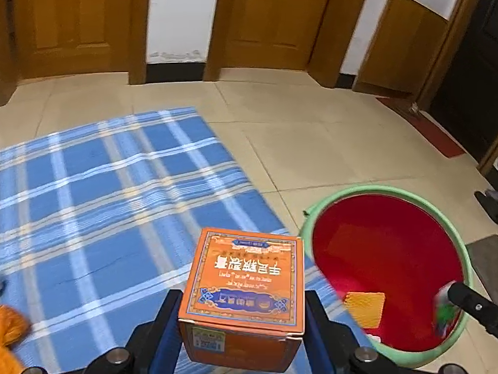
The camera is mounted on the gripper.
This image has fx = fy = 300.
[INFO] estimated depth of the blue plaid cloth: 0.254 m.
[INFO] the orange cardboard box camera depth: 0.106 m.
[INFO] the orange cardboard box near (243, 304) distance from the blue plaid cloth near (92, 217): 0.207 m.
